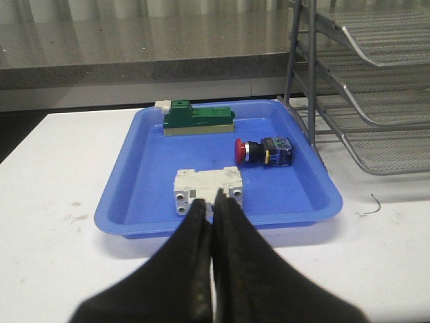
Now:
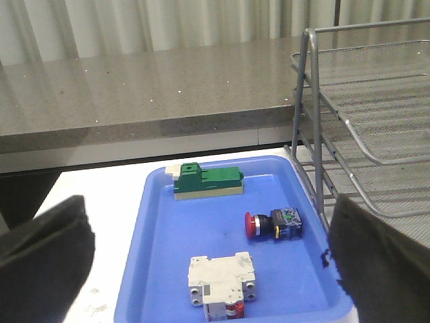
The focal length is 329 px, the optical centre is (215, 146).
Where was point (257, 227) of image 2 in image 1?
[247, 152]
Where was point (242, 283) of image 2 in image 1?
[230, 189]
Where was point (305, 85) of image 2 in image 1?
[301, 18]
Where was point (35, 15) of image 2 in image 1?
out of view
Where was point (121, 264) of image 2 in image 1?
[105, 184]
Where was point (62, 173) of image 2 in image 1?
[48, 114]
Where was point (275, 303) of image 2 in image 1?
[262, 214]
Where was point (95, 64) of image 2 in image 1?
[87, 24]
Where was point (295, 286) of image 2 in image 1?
[283, 201]
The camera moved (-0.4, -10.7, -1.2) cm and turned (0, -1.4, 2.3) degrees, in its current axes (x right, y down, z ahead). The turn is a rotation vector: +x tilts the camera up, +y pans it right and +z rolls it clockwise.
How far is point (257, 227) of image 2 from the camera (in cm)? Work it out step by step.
In image 1: (247, 152)
Lens distortion: small
Corrected for the turn = (247, 152) rotated by (0, 1.4, -2.3) degrees = (255, 151)
Parallax in y = 151 − 227 = -76 px
Pixels from centre = 151 − 146 = 5 px
Depth = (focal length × move down − pixels from centre × move ahead) ÷ parallax = (329 × (-10.7) − 5 × (-1.2)) ÷ (-76) = (-3520.3 − (-6)) ÷ (-76) = -3514.3 ÷ (-76) = 46.2 cm
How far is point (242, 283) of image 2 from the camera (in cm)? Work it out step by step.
In image 1: (230, 189)
Lens distortion: small
Corrected for the turn = (230, 189) rotated by (0, 1.4, -2.3) degrees = (240, 188)
Parallax in y = 188 − 283 = -95 px
Pixels from centre = 188 − 146 = 42 px
Depth = (focal length × move down − pixels from centre × move ahead) ÷ parallax = (329 × (-10.7) − 42 × (-1.2)) ÷ (-95) = (-3520.3 − (-50.4)) ÷ (-95) = -3469.9 ÷ (-95) = 36.5 cm
